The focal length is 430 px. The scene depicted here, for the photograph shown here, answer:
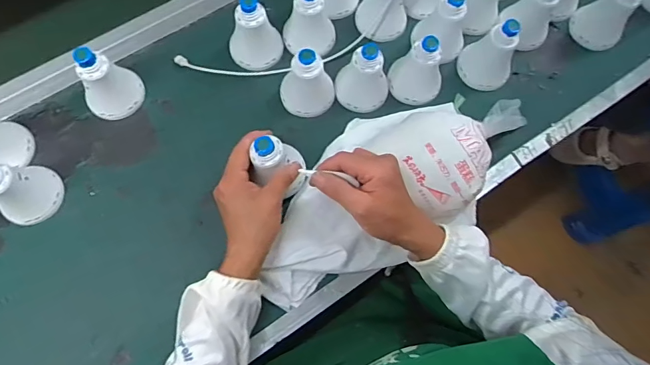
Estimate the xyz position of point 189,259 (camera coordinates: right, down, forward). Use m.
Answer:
(-0.148, 0.084, 0.476)

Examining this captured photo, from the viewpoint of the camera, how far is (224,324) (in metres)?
0.389

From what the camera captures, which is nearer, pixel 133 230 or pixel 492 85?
pixel 133 230

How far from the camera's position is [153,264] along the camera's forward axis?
47.7 centimetres

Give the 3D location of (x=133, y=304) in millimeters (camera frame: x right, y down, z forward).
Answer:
(-207, 133, 469)

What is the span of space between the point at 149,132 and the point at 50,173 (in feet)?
0.380

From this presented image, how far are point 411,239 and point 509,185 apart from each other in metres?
1.095

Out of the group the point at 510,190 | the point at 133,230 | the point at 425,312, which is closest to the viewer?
the point at 133,230

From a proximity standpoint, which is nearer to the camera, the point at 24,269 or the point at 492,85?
the point at 24,269

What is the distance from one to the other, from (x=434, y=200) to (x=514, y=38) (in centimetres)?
20.4

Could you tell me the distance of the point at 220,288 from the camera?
0.387 meters

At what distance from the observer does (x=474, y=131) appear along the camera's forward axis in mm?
441

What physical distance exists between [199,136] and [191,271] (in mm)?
160

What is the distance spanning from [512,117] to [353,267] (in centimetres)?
24.4

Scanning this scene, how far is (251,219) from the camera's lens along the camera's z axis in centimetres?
41.0

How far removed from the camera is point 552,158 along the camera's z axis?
1.183 metres

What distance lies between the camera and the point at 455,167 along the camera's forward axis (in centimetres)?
43.6

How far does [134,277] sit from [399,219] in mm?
296

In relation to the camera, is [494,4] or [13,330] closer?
[13,330]

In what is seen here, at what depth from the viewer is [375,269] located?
0.465 m

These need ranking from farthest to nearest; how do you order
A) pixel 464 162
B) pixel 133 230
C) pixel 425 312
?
pixel 425 312 → pixel 133 230 → pixel 464 162

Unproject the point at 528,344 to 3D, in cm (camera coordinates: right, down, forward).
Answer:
(16.0, 12.8, 34.1)

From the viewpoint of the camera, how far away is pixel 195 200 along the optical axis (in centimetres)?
48.7
